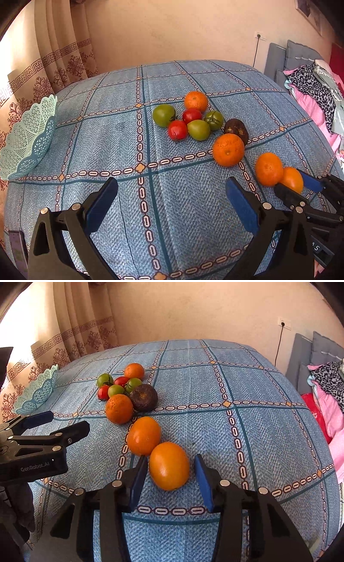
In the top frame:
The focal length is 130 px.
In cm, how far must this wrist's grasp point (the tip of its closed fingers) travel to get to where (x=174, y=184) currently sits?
1.8

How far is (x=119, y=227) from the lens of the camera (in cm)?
11.0

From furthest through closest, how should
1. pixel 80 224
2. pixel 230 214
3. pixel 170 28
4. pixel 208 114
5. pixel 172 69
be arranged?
1. pixel 170 28
2. pixel 172 69
3. pixel 208 114
4. pixel 230 214
5. pixel 80 224

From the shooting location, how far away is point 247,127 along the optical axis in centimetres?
19.4

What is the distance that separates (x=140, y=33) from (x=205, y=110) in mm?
967

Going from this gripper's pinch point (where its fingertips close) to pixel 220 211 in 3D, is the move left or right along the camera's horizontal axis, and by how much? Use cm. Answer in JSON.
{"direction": "right", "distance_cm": 5.3}

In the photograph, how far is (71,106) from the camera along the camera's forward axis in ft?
0.81

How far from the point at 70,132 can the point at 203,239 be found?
10.56 inches

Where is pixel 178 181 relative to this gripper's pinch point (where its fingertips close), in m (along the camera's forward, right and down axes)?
(0.014, 0.010, 0.011)

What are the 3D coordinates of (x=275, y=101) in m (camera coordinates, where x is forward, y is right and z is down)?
(0.239, 0.258, -0.098)

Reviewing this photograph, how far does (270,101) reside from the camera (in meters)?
0.24

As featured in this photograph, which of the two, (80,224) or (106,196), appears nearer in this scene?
(80,224)

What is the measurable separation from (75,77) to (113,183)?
0.78m

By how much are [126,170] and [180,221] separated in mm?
87

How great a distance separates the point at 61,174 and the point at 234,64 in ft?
1.93

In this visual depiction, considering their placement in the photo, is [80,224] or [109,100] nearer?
[80,224]

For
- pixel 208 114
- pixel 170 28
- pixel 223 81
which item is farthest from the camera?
pixel 170 28

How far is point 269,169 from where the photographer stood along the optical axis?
11.6 centimetres

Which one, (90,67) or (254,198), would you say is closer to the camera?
(254,198)

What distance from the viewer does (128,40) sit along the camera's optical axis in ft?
2.49

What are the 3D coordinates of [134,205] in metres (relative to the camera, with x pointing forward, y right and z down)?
(0.127, -0.039, 0.069)

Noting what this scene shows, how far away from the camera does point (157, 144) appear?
17.8 centimetres

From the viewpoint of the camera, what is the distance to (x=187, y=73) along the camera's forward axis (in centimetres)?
32.8

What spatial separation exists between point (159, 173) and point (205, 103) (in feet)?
0.42

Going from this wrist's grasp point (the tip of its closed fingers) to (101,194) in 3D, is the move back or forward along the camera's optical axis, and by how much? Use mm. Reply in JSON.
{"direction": "back", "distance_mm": 51}

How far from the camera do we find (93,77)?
0.40m

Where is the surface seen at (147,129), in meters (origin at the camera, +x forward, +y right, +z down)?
(0.198, -0.036, -0.018)
